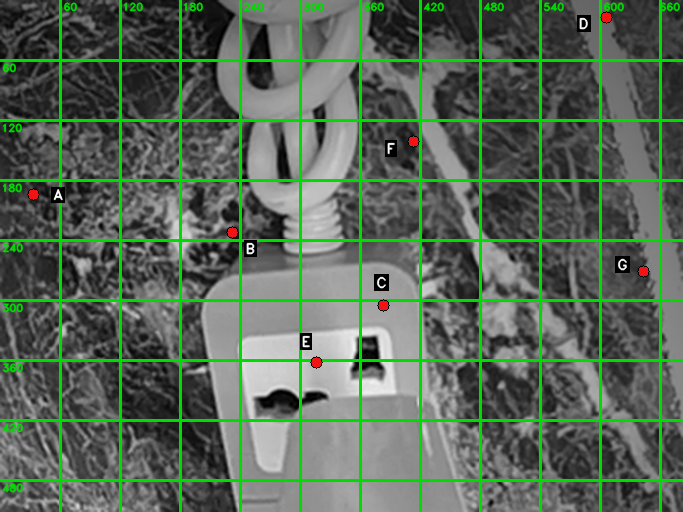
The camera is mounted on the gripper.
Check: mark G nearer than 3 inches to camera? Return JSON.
{"value": false}

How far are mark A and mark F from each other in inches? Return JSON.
{"value_in": 4.1}

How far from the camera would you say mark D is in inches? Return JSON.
{"value_in": 6.3}

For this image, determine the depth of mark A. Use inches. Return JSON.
{"value_in": 7.1}

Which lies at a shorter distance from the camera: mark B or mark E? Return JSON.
{"value": "mark E"}

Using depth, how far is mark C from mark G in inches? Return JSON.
{"value_in": 3.0}

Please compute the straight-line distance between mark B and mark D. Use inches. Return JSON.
{"value_in": 4.4}

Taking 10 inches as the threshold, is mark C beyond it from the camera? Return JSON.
{"value": false}

